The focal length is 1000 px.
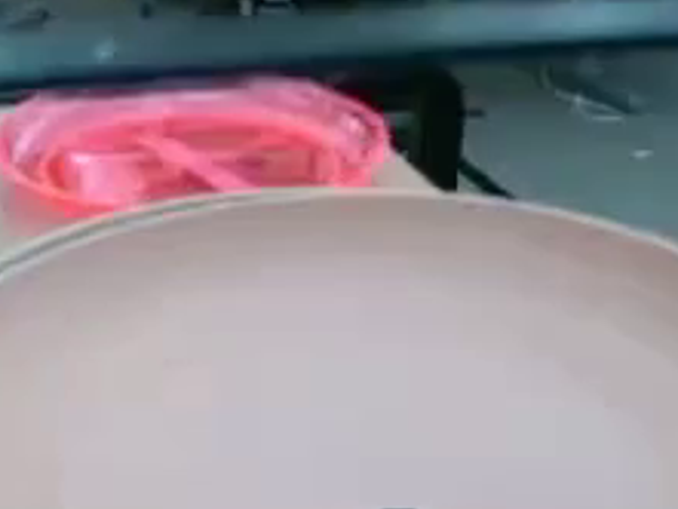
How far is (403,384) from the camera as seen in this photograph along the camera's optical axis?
0.775ft

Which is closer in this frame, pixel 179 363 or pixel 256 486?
pixel 256 486

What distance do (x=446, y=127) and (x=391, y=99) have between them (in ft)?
0.130

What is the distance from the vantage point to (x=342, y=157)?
38.6 centimetres

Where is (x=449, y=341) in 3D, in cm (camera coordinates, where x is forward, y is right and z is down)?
(24.5, 2.7, 2.2)

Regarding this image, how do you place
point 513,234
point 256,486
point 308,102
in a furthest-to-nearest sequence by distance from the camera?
point 308,102
point 513,234
point 256,486

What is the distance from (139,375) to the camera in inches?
9.17

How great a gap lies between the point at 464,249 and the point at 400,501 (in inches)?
3.03

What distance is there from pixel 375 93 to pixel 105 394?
0.359 meters

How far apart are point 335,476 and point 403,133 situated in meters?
0.383

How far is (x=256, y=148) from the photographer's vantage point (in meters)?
0.404

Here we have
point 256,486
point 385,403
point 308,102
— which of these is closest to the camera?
point 256,486

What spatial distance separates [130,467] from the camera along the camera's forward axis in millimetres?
211

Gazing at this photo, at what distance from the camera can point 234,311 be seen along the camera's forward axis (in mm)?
251

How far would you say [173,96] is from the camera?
437 mm

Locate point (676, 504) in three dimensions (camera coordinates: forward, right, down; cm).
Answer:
(19.4, 6.7, 5.0)

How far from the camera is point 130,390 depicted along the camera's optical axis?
22.9 centimetres

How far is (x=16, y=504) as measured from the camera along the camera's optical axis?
0.193m

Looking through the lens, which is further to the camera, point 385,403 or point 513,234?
point 513,234

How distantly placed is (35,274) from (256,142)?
0.595 feet

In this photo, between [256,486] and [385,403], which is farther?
[385,403]

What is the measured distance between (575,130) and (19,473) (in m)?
3.061

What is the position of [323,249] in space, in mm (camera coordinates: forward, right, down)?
(263, -4, -1)
